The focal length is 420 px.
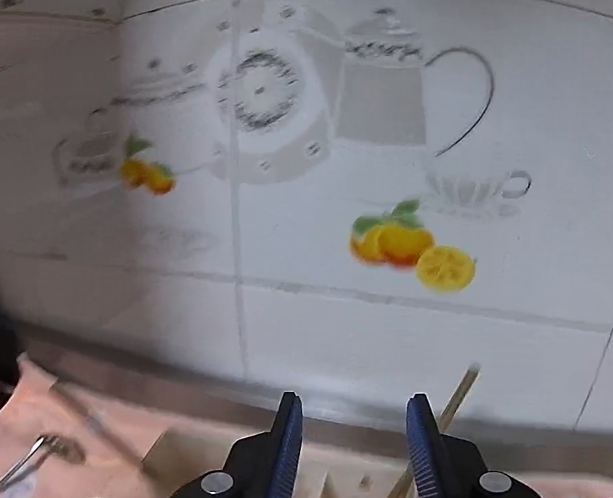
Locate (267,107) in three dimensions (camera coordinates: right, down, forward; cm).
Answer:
(-3.1, -11.1, 31.1)

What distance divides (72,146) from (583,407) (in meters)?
0.569

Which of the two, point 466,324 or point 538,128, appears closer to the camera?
point 538,128

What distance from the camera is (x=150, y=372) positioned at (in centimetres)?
41.6

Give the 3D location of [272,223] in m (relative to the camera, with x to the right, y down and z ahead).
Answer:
(-0.028, -0.021, 0.340)

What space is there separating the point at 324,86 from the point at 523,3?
0.160 metres

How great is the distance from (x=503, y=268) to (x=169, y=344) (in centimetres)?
33.8

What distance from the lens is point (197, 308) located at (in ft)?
1.290

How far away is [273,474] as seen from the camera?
8.1 centimetres

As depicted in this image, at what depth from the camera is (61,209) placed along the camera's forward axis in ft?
1.360

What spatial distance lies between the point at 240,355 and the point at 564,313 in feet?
0.978

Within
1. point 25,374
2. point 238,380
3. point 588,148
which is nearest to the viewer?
point 588,148

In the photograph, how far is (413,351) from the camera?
33.7 centimetres

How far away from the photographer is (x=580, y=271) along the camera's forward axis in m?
0.270

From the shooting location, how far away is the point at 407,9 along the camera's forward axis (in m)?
0.256

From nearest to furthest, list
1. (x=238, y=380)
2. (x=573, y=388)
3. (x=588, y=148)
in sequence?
(x=588, y=148)
(x=573, y=388)
(x=238, y=380)

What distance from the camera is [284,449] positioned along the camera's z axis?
0.092 metres

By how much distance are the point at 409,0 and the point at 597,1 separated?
0.140 metres

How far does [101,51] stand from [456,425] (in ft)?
1.610

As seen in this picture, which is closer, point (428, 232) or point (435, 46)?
point (435, 46)

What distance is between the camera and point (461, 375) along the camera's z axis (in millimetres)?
329

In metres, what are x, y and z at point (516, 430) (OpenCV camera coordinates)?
(0.192, 0.164, 0.319)
